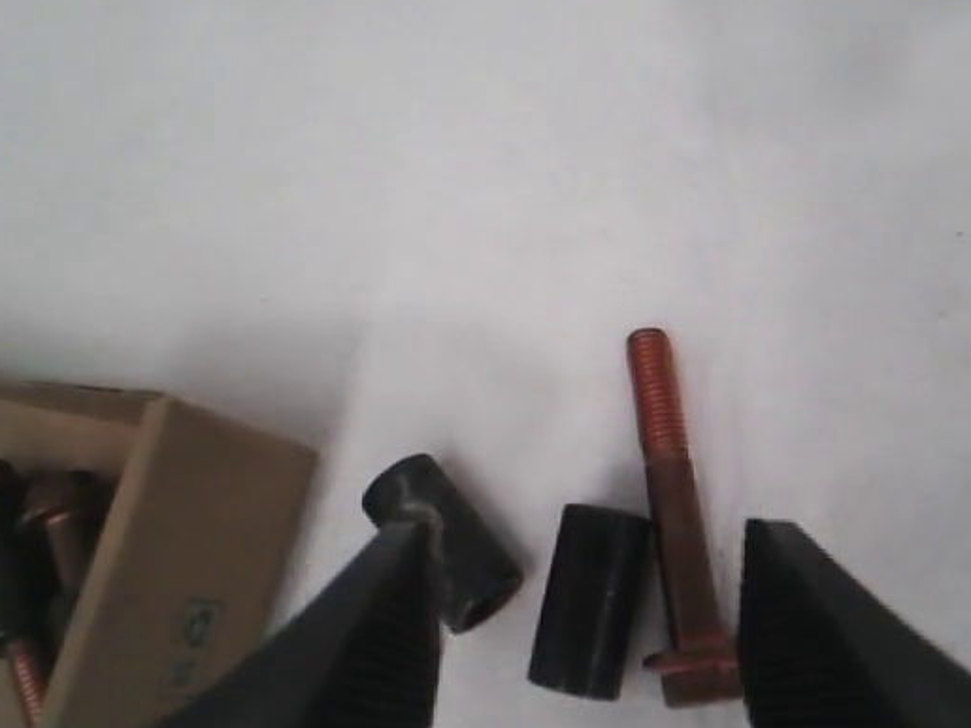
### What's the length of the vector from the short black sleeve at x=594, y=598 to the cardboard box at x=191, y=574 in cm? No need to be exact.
8 centimeters

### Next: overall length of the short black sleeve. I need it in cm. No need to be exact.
4 centimeters

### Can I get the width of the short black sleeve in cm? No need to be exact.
2 centimeters

